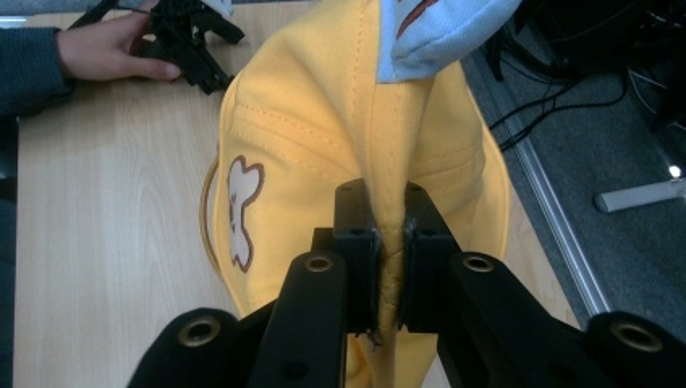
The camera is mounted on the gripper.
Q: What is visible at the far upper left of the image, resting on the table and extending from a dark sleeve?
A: A person's hand
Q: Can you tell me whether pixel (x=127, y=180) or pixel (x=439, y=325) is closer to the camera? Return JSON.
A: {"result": "pixel (x=439, y=325)"}
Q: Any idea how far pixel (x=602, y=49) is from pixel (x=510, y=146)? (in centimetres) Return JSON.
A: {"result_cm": 60.7}
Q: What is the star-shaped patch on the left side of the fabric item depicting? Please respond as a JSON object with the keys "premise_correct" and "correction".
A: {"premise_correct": false, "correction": "The patch is not star-shaped; it is shaped like a bone, pale with a brown outline."}
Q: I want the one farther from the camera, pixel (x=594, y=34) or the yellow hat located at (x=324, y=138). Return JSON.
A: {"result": "pixel (x=594, y=34)"}
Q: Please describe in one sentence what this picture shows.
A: A black gripper pinches a yellow fabric hat with a bone-shaped patch above a light wooden table, while a person's hand rests near a black device in the upper left.
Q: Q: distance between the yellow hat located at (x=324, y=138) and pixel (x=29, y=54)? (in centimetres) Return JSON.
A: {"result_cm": 39.8}
